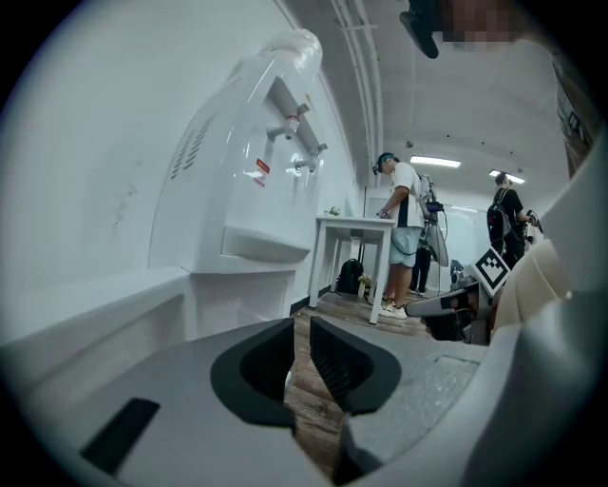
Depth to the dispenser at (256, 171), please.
8.6 in
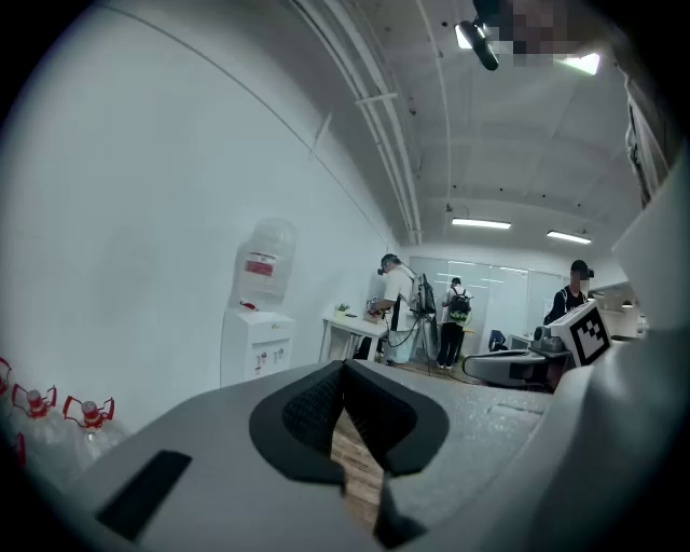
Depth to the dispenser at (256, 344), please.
27.0 in
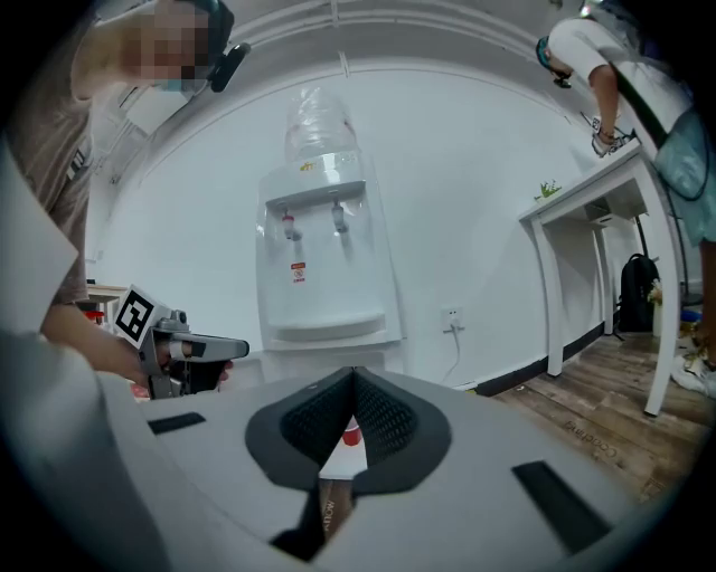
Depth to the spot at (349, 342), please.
12.4 in
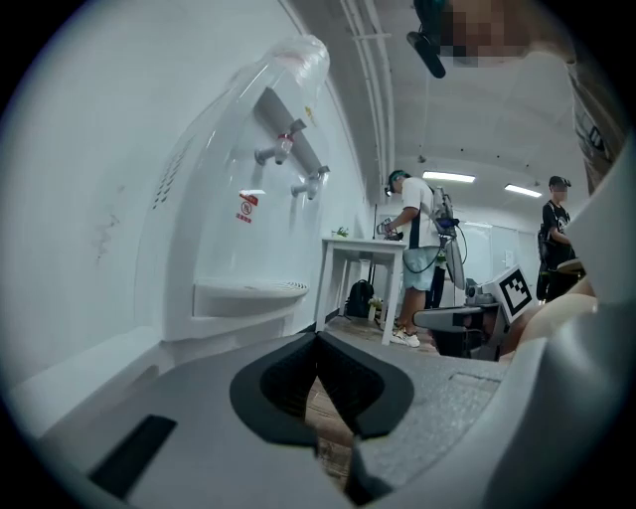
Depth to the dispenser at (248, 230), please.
8.2 in
